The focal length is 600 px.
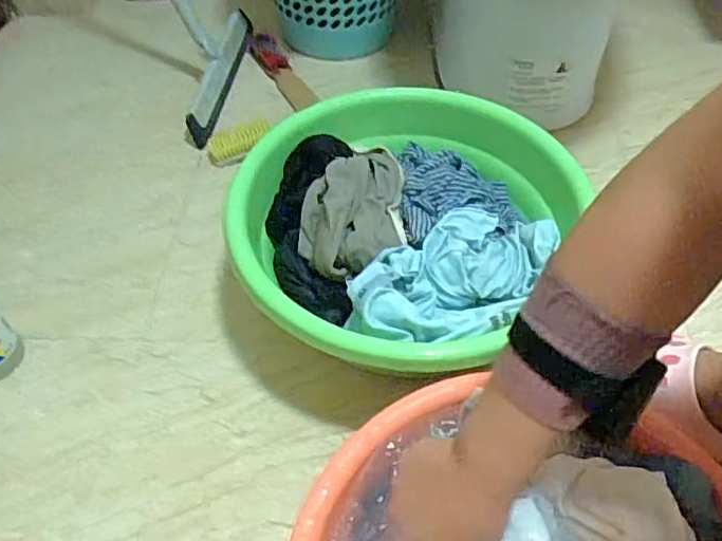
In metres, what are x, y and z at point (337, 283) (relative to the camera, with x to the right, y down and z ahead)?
(-0.023, 0.013, 0.605)

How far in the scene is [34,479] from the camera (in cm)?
55.5

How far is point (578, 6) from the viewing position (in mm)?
715

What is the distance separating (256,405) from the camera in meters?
0.603

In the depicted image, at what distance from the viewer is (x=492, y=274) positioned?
569 millimetres

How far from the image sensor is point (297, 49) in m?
0.964

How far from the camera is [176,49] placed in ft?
3.199

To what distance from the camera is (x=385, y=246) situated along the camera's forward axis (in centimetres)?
58.7

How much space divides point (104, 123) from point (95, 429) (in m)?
0.475

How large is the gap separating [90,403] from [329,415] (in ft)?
0.768

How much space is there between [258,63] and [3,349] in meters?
0.540

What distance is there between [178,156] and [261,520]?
0.498 metres

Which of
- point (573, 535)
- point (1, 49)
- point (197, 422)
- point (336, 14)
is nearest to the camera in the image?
point (573, 535)

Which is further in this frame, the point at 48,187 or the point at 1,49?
the point at 1,49

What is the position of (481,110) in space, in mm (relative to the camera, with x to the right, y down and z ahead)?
(138, -183, 683)

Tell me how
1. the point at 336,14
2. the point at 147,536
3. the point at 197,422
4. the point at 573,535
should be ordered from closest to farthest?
1. the point at 573,535
2. the point at 147,536
3. the point at 197,422
4. the point at 336,14

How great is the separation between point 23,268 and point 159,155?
0.225 meters

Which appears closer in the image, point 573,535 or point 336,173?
point 573,535

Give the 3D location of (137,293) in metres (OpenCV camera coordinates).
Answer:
(-0.250, 0.026, 0.686)

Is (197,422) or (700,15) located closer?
(197,422)

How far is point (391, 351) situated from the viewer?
1.630 ft

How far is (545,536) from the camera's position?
426 mm

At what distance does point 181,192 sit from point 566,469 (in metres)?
0.564
